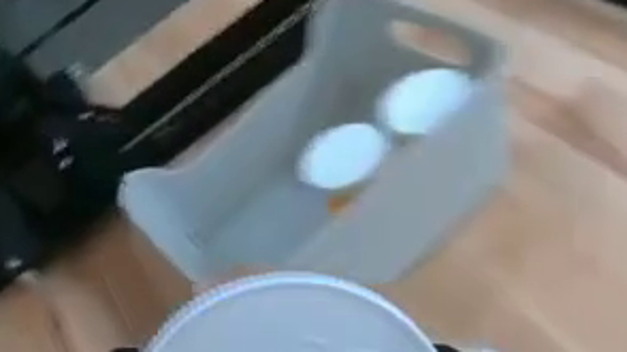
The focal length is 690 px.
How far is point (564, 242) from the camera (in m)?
0.349
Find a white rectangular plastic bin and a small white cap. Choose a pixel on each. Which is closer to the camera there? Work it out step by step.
White rectangular plastic bin: at (224, 208), depth ≈ 44.2 cm
Small white cap: at (429, 94), depth ≈ 34.8 cm
Compare the depths: 34.8 < 44.2
Closer to the camera: small white cap
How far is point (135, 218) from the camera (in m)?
0.384
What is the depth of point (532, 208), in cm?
36.8
